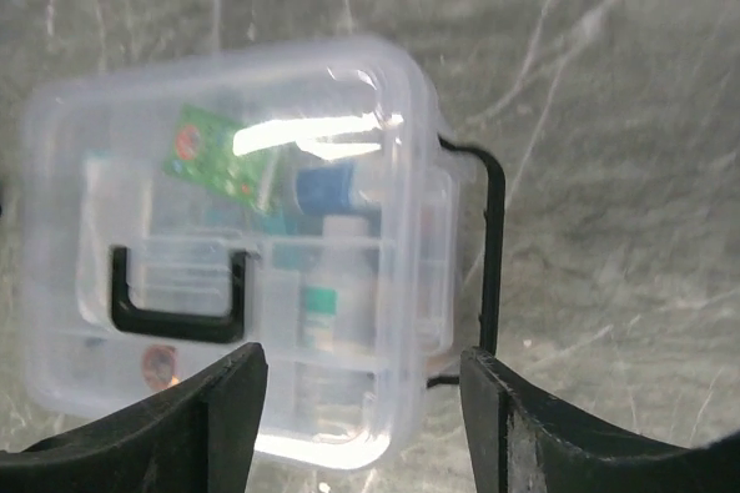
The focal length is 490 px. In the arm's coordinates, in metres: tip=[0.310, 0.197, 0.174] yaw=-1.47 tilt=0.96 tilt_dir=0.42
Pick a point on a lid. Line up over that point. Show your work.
Lid: pixel (226, 200)
Spot straight below the gripper: (411, 342)
Error right in the picture ≈ -0.083 m
Error up in the picture ≈ 0.059 m
Picture right, in the arm's axes = (cos(yaw), sin(yaw)) = (cos(-1.47), sin(-1.47)) = (0.101, -0.995)
Picture up, in the arm's axes = (-sin(yaw), cos(yaw)) = (0.995, 0.101)
Move = error right × picture right + error up × picture up = -0.083 × (0.101, -0.995) + 0.059 × (0.995, 0.101) = (0.050, 0.089) m
New position = tip + move = (0.310, 0.197) + (0.050, 0.089) = (0.360, 0.286) m
Distance to move = √(0.050² + 0.089²) = 0.102 m
Lined up already (within 0.02 m)? 0.102 ≥ 0.02, so no
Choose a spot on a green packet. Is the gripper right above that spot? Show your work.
Green packet: pixel (201, 159)
Spot straight below the gripper: (411, 342)
Error right in the picture ≈ -0.098 m
Error up in the picture ≈ 0.078 m
Picture right, in the arm's axes = (cos(yaw), sin(yaw)) = (cos(-1.47), sin(-1.47)) = (0.101, -0.995)
Picture up, in the arm's axes = (-sin(yaw), cos(yaw)) = (0.995, 0.101)
Move = error right × picture right + error up × picture up = -0.098 × (0.101, -0.995) + 0.078 × (0.995, 0.101) = (0.068, 0.105) m
New position = tip + move = (0.310, 0.197) + (0.068, 0.105) = (0.378, 0.302) m
Distance to move = √(0.068² + 0.105²) = 0.125 m
Lined up (within 0.02 m)? 0.125 ≥ 0.02, so no
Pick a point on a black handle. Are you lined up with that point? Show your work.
Black handle: pixel (187, 327)
Spot straight below the gripper: (411, 342)
Error right in the picture ≈ -0.097 m
Error up in the picture ≈ 0.004 m
Picture right, in the arm's axes = (cos(yaw), sin(yaw)) = (cos(-1.47), sin(-1.47)) = (0.101, -0.995)
Picture up, in the arm's axes = (-sin(yaw), cos(yaw)) = (0.995, 0.101)
Move = error right × picture right + error up × picture up = -0.097 × (0.101, -0.995) + 0.004 × (0.995, 0.101) = (-0.006, 0.097) m
New position = tip + move = (0.310, 0.197) + (-0.006, 0.097) = (0.304, 0.294) m
Distance to move = √((-0.006)² + 0.097²) = 0.097 m
Lined up (within 0.02 m)? 0.097 ≥ 0.02, so no
